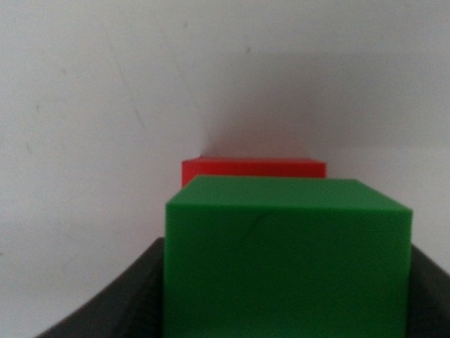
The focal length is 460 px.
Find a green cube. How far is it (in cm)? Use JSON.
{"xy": [288, 246], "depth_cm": 10.1}
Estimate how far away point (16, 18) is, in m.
0.199
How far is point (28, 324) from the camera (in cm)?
20.7
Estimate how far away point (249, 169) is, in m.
0.193
